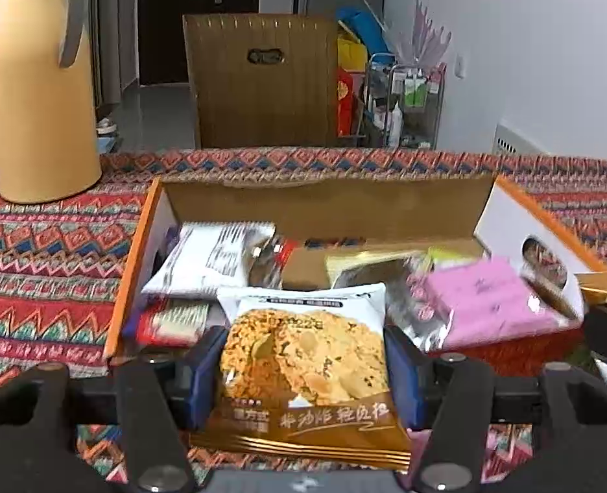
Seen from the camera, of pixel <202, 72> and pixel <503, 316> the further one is pixel <202, 72>.
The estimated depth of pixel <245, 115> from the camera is 113.8 cm.
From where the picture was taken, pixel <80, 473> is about 5.8 cm away.
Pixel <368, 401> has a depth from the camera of 12.8 cm.
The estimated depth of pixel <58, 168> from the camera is 50.5 cm.
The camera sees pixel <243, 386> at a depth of 13.0 cm.
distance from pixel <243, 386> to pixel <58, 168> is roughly 47.8 cm
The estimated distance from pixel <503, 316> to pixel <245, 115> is 96.9 cm.
